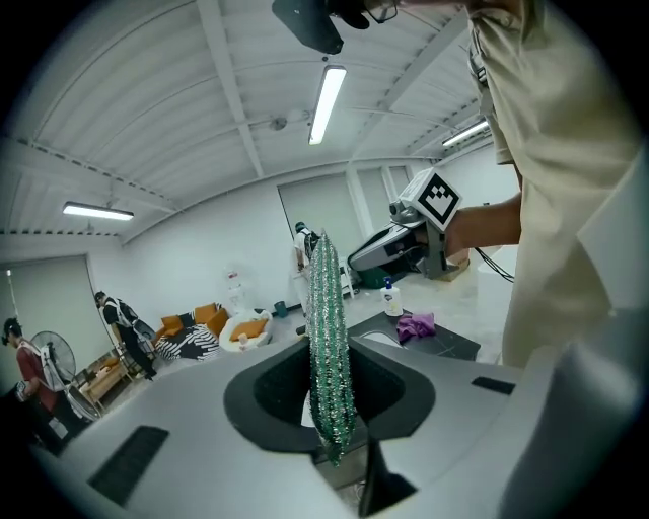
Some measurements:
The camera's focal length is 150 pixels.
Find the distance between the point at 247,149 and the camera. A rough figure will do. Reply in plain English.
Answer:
The distance from the camera to the point at 247,149 is 2.0m.
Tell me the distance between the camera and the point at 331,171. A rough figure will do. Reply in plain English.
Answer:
The distance between the lens and the point at 331,171 is 3.0m.
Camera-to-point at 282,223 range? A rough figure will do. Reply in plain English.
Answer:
The point at 282,223 sits 2.9m from the camera.
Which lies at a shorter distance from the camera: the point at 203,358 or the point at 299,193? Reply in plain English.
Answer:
Of the point at 203,358 and the point at 299,193, nearest the camera position is the point at 203,358.
